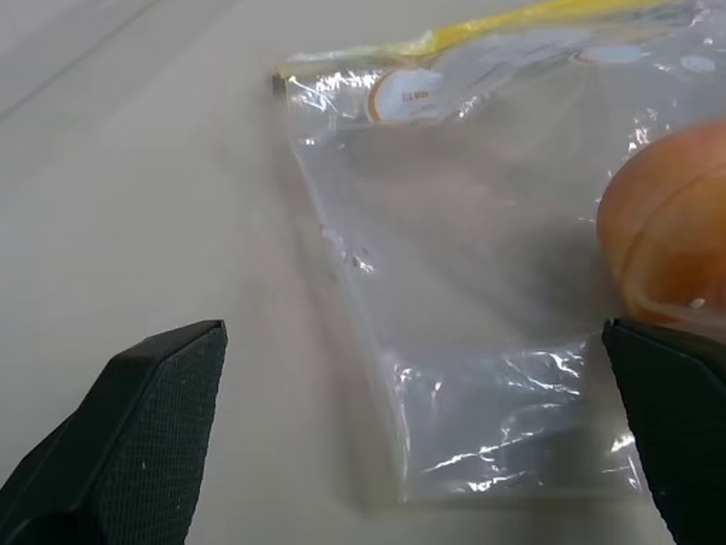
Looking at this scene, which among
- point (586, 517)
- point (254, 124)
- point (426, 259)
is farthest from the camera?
point (254, 124)

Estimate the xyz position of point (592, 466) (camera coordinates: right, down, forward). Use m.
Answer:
(0.040, 0.034, 0.097)

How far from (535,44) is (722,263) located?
0.327ft

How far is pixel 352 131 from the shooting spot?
0.15 m

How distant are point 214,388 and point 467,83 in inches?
4.42

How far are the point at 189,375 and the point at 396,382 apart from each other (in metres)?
0.04

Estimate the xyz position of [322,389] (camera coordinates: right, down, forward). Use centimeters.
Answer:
(-0.8, 2.3, 10.8)

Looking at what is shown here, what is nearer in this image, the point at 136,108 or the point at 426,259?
the point at 426,259

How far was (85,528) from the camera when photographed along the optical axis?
0.181 feet

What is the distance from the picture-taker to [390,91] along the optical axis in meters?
0.16

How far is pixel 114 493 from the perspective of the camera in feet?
0.19

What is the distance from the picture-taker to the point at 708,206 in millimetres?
91

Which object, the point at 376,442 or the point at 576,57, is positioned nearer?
the point at 376,442

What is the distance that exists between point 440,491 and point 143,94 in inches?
5.76

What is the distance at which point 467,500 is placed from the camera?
3.70 inches

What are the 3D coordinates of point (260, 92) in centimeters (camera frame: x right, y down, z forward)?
(-3.0, -5.3, 16.8)

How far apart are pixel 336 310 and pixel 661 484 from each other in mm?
67

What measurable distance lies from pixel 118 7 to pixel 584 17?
0.16 m

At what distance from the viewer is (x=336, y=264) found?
127 millimetres

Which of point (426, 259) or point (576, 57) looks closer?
point (426, 259)

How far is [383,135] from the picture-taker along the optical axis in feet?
0.50

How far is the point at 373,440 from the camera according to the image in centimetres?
10.1

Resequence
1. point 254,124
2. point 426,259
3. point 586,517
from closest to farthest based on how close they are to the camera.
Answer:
point 586,517, point 426,259, point 254,124
